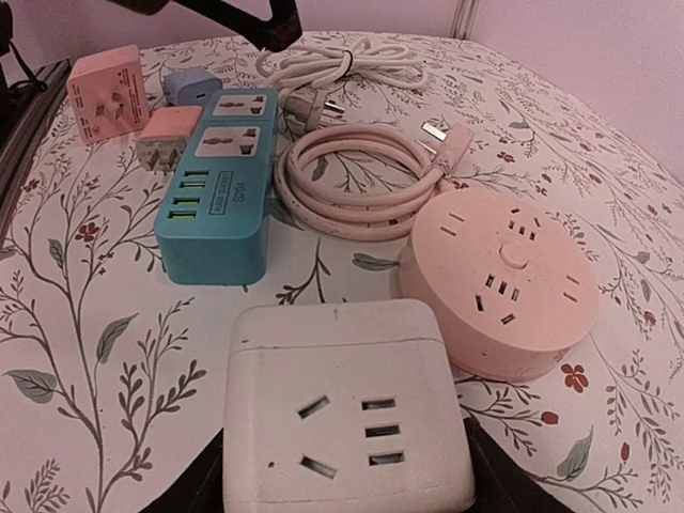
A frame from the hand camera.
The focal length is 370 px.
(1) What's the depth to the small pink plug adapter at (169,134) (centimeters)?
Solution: 20.1
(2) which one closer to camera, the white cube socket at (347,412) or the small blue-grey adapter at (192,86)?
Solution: white cube socket
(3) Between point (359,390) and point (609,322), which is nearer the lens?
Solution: point (359,390)
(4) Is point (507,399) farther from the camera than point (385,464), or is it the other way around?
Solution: point (507,399)
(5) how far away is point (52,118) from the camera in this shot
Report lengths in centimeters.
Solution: 26.5
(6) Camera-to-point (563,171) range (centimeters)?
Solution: 28.6
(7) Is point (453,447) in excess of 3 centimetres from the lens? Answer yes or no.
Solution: Yes.
